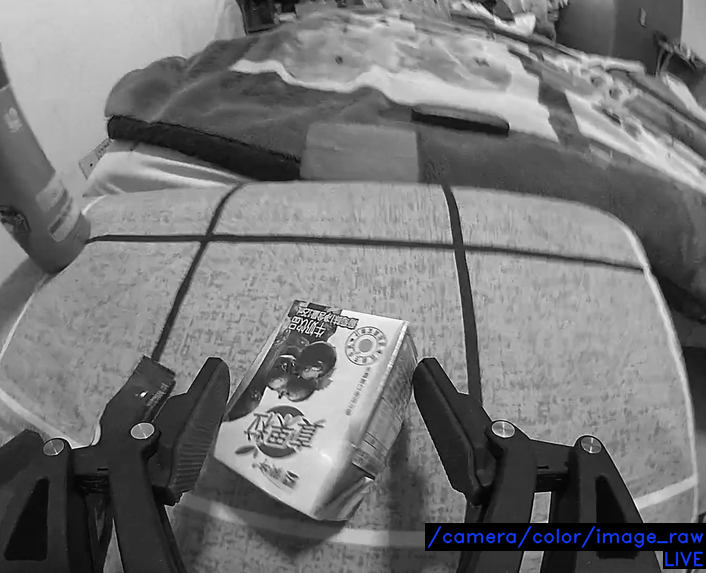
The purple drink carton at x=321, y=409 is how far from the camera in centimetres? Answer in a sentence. Seen from the camera, the purple drink carton at x=321, y=409 lies at a depth of 10.0 cm.
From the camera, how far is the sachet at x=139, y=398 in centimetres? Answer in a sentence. The estimated depth of the sachet at x=139, y=398 from the camera is 13.0 cm.
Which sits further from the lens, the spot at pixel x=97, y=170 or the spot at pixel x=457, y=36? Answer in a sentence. From the camera's viewpoint, the farther of the spot at pixel x=457, y=36 and the spot at pixel x=97, y=170 is the spot at pixel x=457, y=36.
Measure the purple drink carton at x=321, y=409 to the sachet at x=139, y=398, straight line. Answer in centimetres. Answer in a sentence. A straight line from the purple drink carton at x=321, y=409 to the sachet at x=139, y=398 would be 9.9 cm long.
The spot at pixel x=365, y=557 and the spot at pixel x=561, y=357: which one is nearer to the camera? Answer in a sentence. In this photo, of the spot at pixel x=365, y=557 and the spot at pixel x=561, y=357, the one closer to the camera is the spot at pixel x=365, y=557.
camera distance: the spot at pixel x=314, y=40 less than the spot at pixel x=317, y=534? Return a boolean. false
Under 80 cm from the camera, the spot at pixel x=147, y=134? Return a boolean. true
